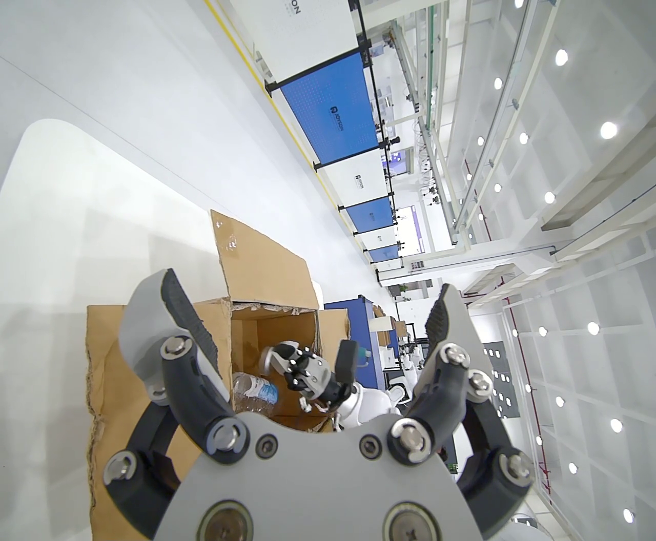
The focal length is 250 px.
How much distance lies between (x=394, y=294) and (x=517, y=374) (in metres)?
4.298

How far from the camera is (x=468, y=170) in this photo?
6.682 m

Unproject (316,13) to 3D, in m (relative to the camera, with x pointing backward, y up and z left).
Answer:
(-1.982, 2.291, 0.024)

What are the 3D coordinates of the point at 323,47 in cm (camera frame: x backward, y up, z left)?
(-226.2, 221.3, -3.8)

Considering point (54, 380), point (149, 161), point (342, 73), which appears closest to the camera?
point (54, 380)

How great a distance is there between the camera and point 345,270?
4351 millimetres

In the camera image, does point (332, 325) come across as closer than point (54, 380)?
No

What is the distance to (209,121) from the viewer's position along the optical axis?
1646 mm

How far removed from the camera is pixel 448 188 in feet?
20.920

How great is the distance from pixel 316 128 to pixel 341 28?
1123mm

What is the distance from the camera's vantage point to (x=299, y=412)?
53.3cm

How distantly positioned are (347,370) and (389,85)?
7128 mm

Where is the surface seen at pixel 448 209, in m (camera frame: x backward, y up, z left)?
(-6.499, 1.811, -3.463)

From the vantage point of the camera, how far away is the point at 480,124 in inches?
220.50

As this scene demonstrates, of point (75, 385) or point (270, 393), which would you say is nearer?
point (75, 385)

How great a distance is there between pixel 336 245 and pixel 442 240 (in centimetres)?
390.7

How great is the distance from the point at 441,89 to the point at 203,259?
309.91 inches

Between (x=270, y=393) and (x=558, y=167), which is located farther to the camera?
(x=558, y=167)

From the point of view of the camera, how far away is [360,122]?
3.103m

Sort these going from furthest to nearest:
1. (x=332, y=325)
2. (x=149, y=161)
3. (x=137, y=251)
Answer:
(x=149, y=161), (x=332, y=325), (x=137, y=251)

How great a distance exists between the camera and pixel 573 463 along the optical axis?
5192mm

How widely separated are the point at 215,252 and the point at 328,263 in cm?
305.1

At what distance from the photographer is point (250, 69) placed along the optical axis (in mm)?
2353
